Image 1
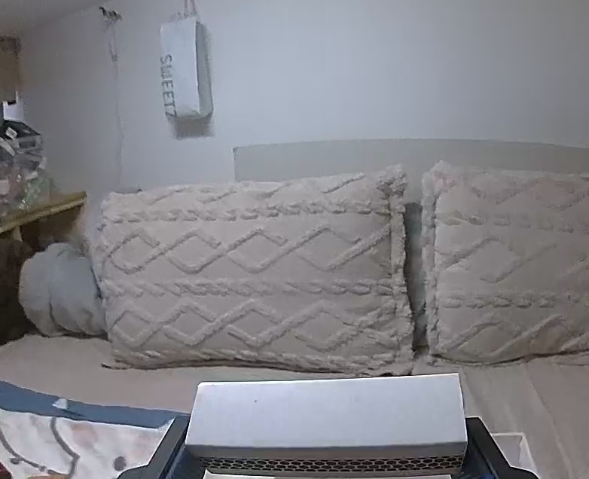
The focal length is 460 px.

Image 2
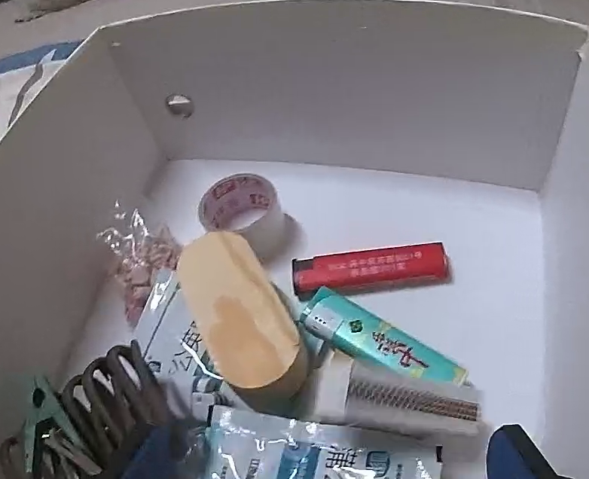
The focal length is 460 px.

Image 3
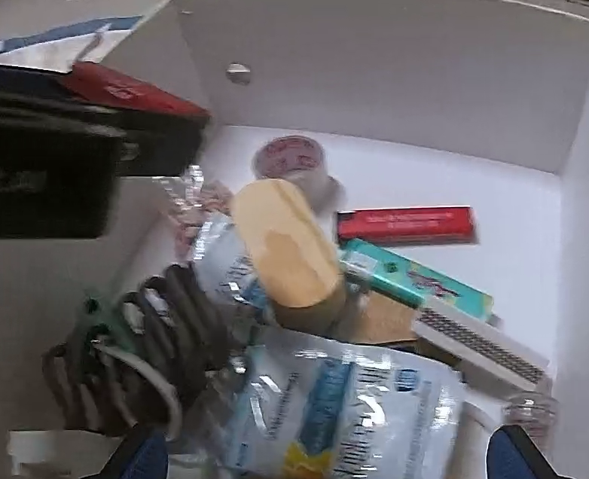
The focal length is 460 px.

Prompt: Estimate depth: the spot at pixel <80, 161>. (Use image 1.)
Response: The spot at pixel <80, 161> sits about 1471 millimetres away.

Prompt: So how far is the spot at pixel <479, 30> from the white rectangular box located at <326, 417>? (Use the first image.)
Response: About 1287 millimetres.

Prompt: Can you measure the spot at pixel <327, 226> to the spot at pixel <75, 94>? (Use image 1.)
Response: Around 1082 millimetres, point to point.

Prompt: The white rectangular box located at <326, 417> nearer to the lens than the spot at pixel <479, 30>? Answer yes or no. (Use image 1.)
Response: Yes.

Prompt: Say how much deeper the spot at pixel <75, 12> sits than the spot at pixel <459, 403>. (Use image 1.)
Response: It's 1251 millimetres deeper.

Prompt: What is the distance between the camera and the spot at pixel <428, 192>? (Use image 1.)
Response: Looks like 880 millimetres.

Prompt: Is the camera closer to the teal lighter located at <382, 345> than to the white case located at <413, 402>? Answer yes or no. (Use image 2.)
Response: No.

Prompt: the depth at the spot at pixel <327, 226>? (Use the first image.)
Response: I'd estimate 882 millimetres.

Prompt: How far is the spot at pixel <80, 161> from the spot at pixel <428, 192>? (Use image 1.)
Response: I'd say 1171 millimetres.

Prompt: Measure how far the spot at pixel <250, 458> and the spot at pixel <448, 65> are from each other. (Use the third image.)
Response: Just about 230 millimetres.

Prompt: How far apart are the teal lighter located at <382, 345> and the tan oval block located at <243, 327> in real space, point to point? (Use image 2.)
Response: Around 61 millimetres, point to point.

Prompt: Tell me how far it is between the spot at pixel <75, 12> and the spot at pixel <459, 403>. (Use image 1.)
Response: Just about 1701 millimetres.

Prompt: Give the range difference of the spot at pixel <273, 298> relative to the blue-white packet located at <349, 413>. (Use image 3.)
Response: 34 millimetres.

